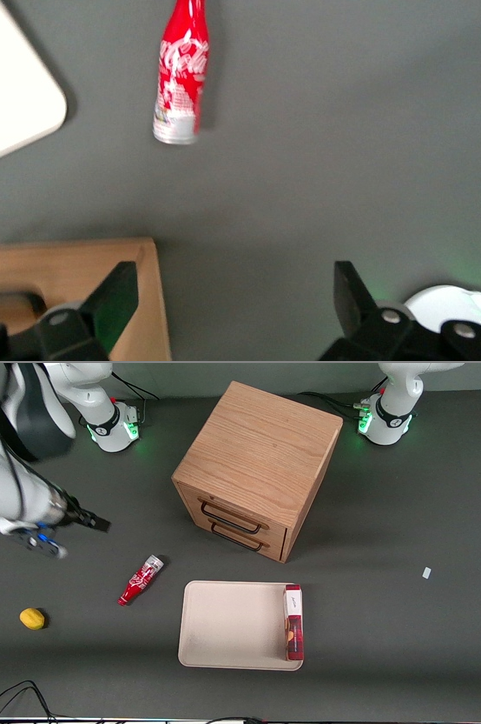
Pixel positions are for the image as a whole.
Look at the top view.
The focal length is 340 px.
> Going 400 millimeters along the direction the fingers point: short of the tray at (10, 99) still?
no
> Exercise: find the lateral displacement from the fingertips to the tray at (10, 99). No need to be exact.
11 inches left
